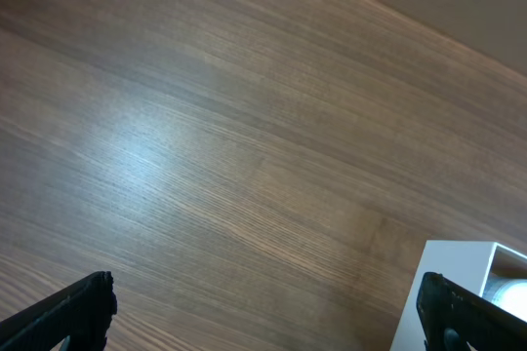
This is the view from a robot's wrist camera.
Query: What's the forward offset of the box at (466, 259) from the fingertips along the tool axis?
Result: 0.175 metres from the fingertips.
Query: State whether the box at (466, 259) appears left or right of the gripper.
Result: The answer is right.
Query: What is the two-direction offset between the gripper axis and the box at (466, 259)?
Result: Go 0.198 metres to the right and 0.141 metres down.
